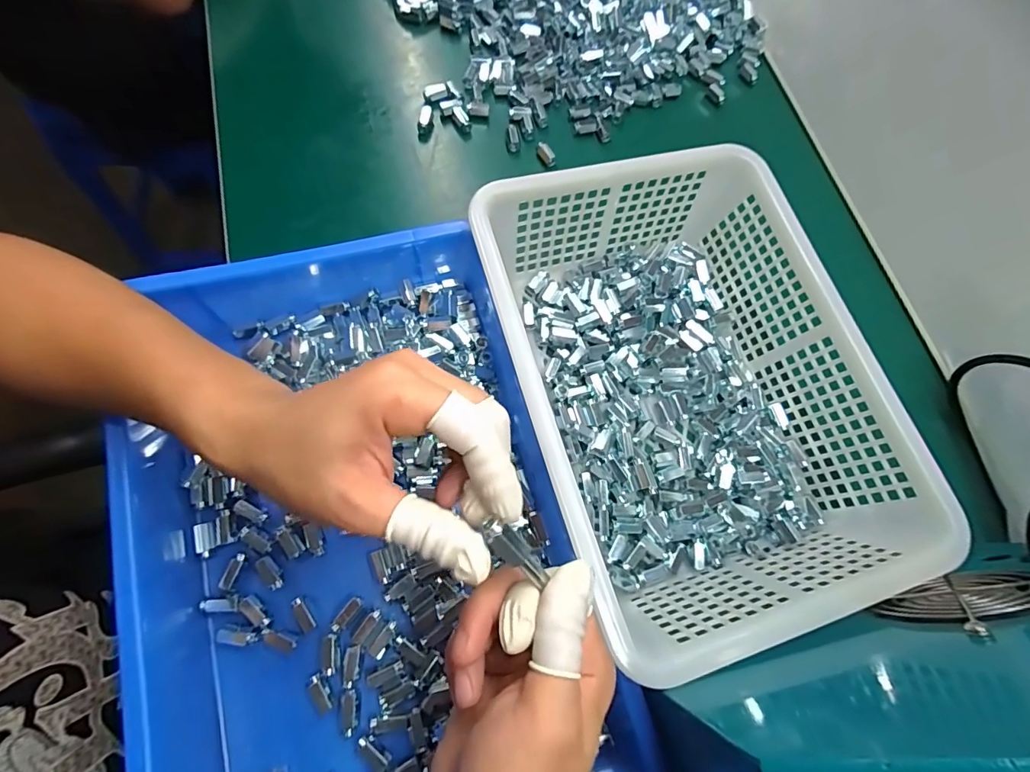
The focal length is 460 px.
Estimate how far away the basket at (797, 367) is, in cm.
32.7
